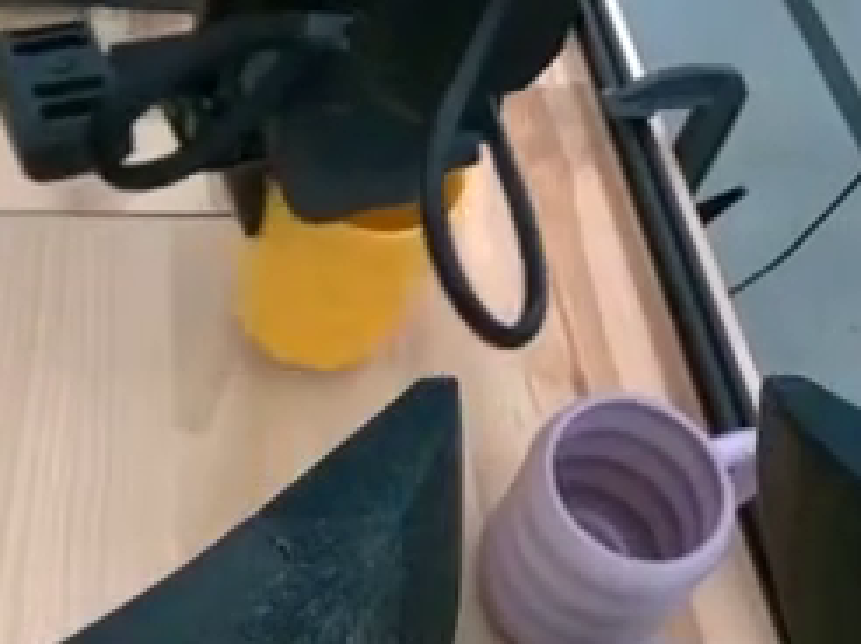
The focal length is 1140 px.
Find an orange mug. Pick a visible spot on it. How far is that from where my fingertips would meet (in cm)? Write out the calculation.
Where the fingertips would meet: at (624, 420), depth ≈ 10.9 cm
Orange mug: at (330, 288), depth ≈ 46.2 cm
Ahead = object depth - fingertip depth = 46.2 - 10.9 = 35.3 cm
Right of the fingertips ≈ -8.5 cm
Down from the fingertips ≈ 0.7 cm
Distance = √(ahead² + right² + down²) = √(35.3² + (-8.5)² + 0.7²) = 36.3 cm
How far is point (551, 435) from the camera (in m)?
0.460
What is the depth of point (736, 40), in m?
2.263
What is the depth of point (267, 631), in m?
0.060
